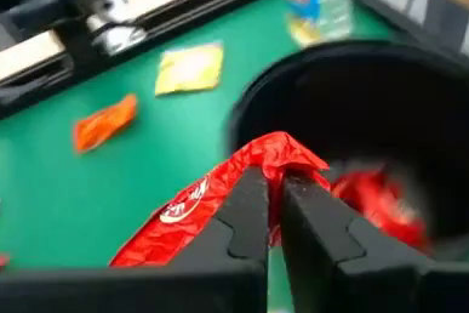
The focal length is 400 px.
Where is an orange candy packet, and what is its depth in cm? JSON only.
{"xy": [96, 126], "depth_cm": 47.0}
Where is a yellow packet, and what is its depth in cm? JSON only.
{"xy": [190, 66], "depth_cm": 51.7}
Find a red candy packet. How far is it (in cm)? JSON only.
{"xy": [274, 153], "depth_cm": 10.7}
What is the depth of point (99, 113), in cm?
49.4
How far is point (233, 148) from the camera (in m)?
0.257
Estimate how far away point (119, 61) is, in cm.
56.2
